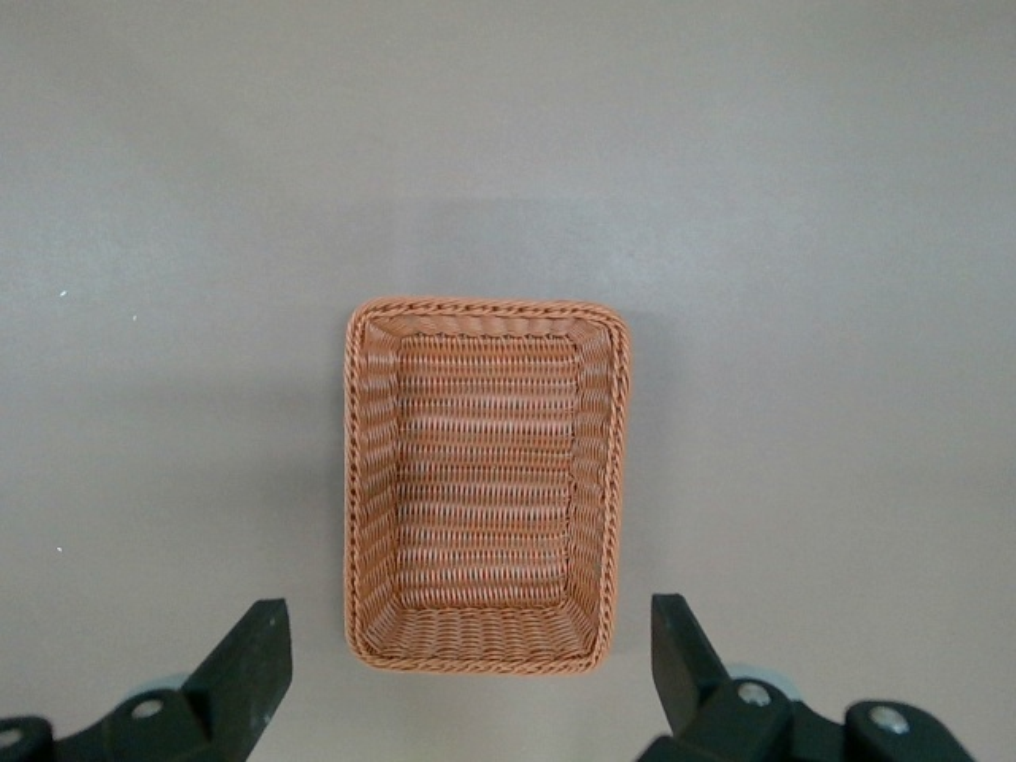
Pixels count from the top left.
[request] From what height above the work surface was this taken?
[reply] around 579 millimetres
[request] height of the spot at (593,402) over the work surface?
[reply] around 23 millimetres
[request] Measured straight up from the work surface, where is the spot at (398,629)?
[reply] around 18 millimetres
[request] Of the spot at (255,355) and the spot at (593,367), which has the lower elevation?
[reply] the spot at (255,355)
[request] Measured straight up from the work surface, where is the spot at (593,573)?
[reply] around 33 millimetres
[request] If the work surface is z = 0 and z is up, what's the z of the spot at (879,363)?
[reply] around 0 millimetres
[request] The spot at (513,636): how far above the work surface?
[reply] around 23 millimetres
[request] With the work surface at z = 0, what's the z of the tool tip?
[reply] around 424 millimetres
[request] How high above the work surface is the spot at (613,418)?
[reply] around 65 millimetres
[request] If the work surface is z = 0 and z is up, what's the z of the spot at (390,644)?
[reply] around 37 millimetres
